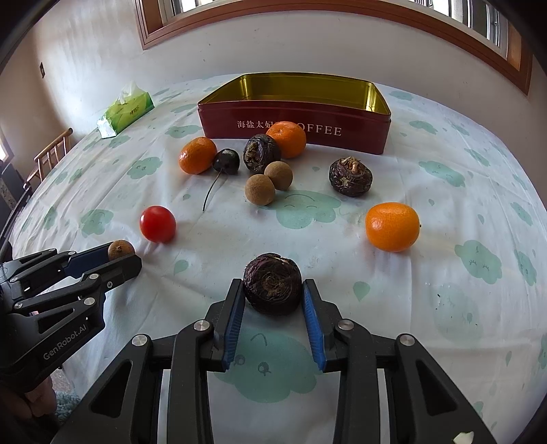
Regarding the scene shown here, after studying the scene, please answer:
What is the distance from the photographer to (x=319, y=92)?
303 millimetres

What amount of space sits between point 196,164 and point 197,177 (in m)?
0.02

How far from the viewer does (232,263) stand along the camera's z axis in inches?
5.64

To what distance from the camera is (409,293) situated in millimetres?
118

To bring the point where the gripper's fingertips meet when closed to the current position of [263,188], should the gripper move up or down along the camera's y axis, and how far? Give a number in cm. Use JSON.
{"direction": "up", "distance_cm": 7.0}

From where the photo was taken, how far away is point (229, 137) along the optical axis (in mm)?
244

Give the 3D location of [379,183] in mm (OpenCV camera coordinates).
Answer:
(103, -47, 181)

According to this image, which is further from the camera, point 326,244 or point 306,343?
point 326,244

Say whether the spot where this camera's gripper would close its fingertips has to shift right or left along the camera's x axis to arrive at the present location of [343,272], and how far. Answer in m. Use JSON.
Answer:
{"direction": "right", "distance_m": 0.046}

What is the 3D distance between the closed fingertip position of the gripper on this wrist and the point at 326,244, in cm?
5.0

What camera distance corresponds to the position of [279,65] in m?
0.54

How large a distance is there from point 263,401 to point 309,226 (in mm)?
125

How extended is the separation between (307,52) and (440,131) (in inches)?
18.92

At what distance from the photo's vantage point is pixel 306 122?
0.666 ft

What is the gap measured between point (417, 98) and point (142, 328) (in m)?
0.65

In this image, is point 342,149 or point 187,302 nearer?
point 187,302

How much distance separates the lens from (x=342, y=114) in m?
0.18

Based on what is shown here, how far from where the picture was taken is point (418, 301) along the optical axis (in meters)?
0.11

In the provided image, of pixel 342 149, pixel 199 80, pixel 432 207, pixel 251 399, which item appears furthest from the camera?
pixel 199 80

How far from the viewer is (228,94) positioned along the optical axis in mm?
289

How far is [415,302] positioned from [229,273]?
0.428ft

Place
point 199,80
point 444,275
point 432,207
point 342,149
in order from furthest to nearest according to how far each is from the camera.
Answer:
point 199,80
point 342,149
point 432,207
point 444,275

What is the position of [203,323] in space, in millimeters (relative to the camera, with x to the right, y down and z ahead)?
(-28, 37, 76)

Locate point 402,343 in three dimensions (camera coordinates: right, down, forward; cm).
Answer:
(4.9, 4.2, 6.0)

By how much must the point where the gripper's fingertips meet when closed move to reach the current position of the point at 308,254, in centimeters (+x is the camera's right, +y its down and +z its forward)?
(2.4, -2.1, 1.4)

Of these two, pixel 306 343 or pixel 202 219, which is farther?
pixel 202 219

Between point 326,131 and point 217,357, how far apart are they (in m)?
0.22
